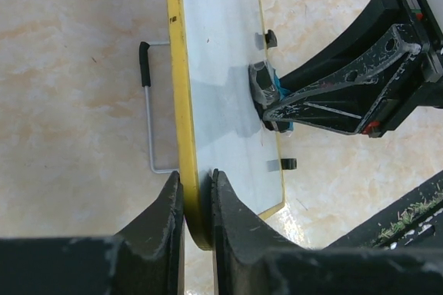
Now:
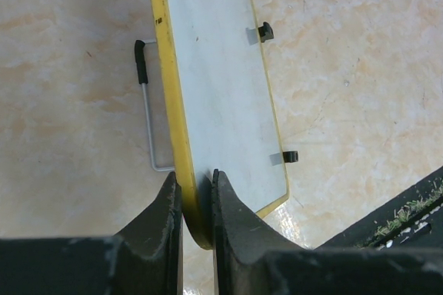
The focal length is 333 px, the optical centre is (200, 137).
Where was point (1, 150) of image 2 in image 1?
[8, 156]
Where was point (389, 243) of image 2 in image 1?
[393, 245]
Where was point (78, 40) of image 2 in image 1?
[83, 46]
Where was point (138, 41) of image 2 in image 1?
[142, 43]
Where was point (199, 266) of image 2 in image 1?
[205, 270]
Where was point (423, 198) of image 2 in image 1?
[426, 200]
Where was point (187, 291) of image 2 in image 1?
[192, 294]
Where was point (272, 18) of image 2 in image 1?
[274, 22]
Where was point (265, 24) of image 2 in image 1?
[270, 31]
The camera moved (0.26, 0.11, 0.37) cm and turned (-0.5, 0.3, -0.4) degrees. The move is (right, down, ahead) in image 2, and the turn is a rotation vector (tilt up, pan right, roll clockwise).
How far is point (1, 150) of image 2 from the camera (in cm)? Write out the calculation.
Match in image 1: (8, 156)
Lens distortion: small
With the camera's turn undone = (8, 156) rotated by (0.5, -0.3, 0.4) degrees = (6, 152)
Shift in x = 6 − 1 = 5 px, too small to triangulate
Depth ≈ 33.7 cm
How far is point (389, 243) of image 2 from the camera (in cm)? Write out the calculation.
Match in image 1: (393, 245)
Lens distortion: small
With the camera's turn undone = (393, 245) rotated by (0.5, -0.3, 0.4) degrees = (389, 243)
Shift in x = 389 − 389 = 0 px, too small to triangulate
Depth ≈ 41.3 cm
